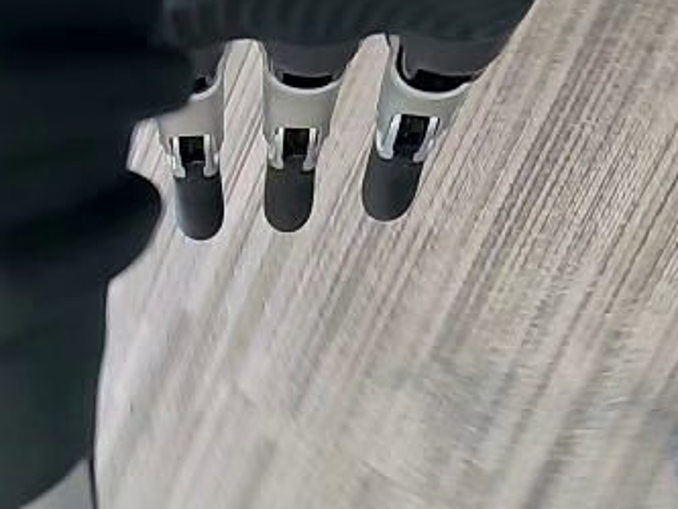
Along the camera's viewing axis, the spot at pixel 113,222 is 6.1 cm out.
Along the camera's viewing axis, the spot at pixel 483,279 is 61.4 cm out.
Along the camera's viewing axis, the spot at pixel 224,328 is 71.0 cm out.
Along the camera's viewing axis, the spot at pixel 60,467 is 6.3 cm out.
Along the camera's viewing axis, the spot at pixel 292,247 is 68.9 cm out.
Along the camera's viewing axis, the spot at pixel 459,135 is 63.4 cm out.
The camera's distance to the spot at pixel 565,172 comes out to 59.8 cm.
